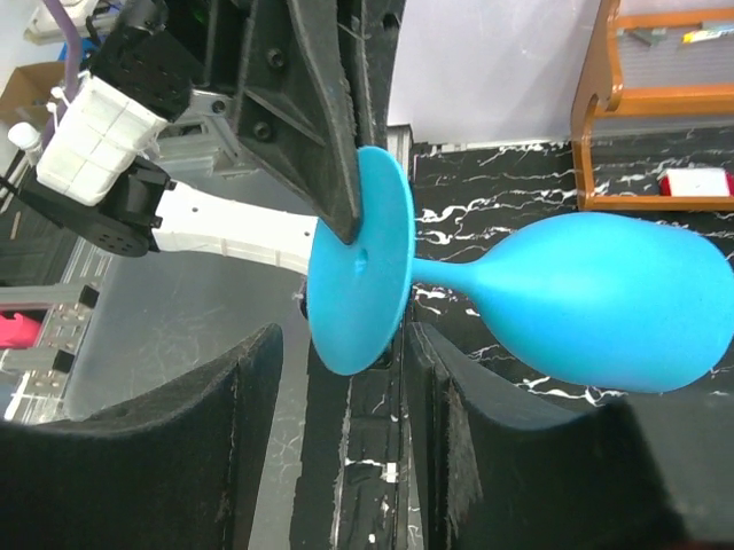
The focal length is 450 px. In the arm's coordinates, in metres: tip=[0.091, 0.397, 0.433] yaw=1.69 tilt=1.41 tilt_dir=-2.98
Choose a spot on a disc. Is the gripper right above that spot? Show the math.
Disc: pixel (358, 289)
Spot straight below the gripper: (343, 330)
Offset right in the image: about 0.006 m
Offset up in the image: about 0.011 m
Image right, in the arm's axes = (cos(yaw), sin(yaw)) = (cos(1.69), sin(1.69)) = (-0.119, 0.993)
Image up, in the arm's axes = (-sin(yaw), cos(yaw)) = (-0.993, -0.119)
Move = offset right * image right + offset up * image up = 0.006 * (-0.119, 0.993) + 0.011 * (-0.993, -0.119) = (-0.012, 0.005) m
Target = tip + move = (0.091, 0.397) + (-0.012, 0.005) = (0.079, 0.402) m
Distance to move = sqrt((-0.012)^2 + 0.005^2) = 0.013 m
Lined up (within 0.02 m)? 0.013 < 0.02, so yes
